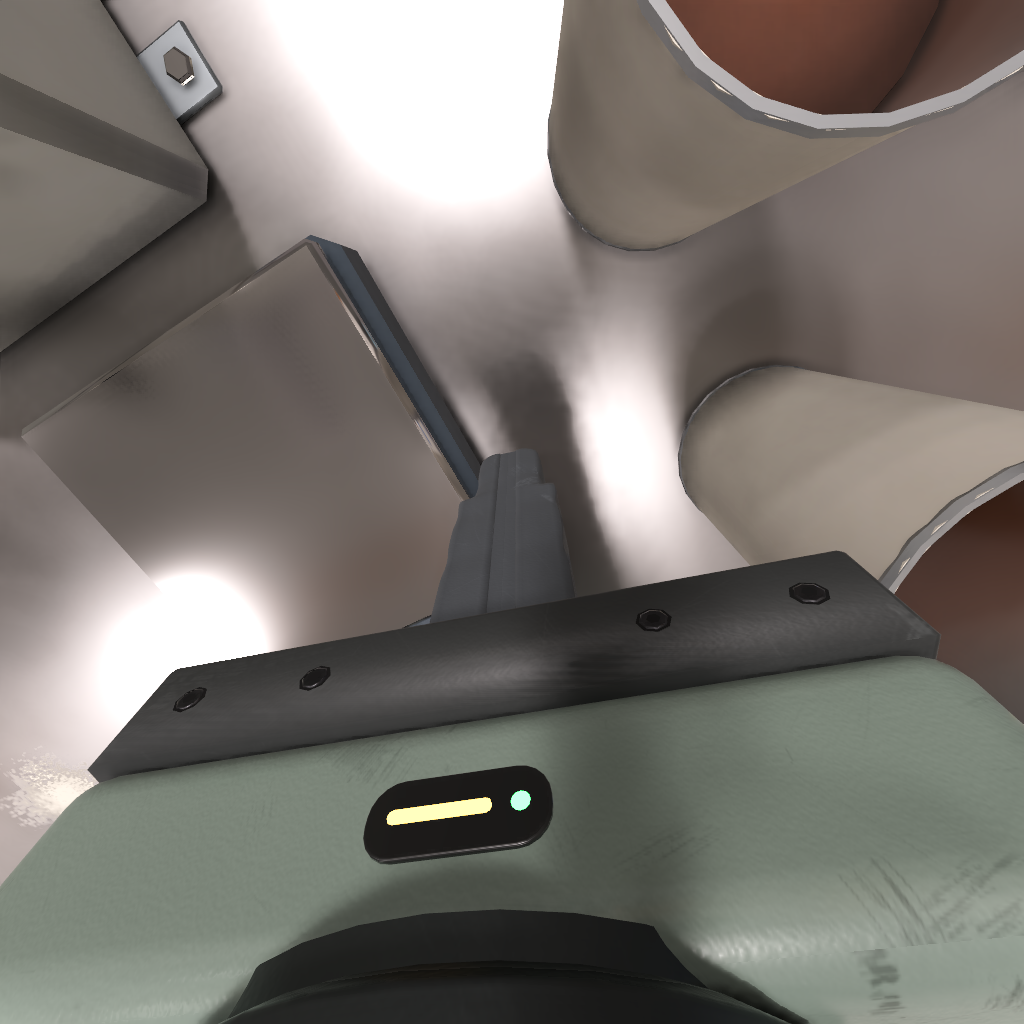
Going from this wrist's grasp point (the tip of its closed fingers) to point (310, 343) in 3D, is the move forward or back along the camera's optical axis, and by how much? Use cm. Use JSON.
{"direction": "forward", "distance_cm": 4.3}

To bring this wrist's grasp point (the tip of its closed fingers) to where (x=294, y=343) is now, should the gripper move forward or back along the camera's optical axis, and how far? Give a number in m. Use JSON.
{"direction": "forward", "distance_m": 0.043}

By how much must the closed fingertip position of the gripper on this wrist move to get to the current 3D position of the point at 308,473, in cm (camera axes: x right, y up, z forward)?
(-10.7, 0.8, 6.7)

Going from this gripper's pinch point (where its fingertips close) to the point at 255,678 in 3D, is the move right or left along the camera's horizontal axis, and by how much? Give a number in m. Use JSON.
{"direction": "left", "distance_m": 0.042}

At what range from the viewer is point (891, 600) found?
61mm

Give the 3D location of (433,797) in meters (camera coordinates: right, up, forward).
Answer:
(-0.008, -0.029, 0.050)

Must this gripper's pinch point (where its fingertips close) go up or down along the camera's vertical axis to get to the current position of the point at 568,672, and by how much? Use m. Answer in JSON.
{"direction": "down", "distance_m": 0.033}

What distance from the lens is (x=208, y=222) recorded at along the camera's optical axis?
0.259 m

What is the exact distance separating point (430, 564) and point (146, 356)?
170 mm

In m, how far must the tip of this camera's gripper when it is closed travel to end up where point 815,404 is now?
0.128

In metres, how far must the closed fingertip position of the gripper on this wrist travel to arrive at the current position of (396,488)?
0.092

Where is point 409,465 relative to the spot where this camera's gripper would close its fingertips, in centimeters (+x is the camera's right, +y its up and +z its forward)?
(-5.4, 1.2, 6.4)

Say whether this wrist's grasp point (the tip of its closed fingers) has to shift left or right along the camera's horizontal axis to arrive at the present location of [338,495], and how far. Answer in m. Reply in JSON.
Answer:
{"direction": "left", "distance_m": 0.093}

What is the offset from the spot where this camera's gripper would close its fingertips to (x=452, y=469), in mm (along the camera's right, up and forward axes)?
(-32, 10, 68)

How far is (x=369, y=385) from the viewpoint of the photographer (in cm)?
23.5

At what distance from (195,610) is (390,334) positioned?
19.8 centimetres

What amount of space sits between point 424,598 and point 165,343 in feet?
0.588

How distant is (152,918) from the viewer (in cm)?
4.6

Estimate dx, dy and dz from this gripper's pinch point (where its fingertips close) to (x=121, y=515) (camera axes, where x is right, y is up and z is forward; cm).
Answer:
(-21.4, -1.4, 7.9)

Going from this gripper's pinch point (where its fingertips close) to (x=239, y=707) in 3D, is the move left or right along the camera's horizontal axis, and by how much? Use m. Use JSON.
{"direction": "left", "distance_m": 0.041}
